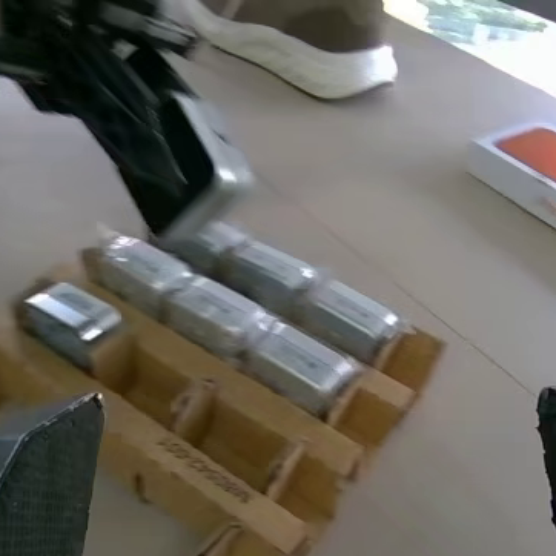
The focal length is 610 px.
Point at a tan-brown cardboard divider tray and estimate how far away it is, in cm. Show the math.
Location: (182, 438)
Endpoints: (33, 285), (330, 519)
Apparent size = √((330 − 33)² + (519 − 285)²) = 378 px
Real size ≈ 17.2 cm
Depth = focal length × real size ÷ apparent size = 610 × 17.2 ÷ 378 = 27.8 cm
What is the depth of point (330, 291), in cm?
30.5
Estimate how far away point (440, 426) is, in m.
0.310
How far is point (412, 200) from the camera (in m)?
0.456
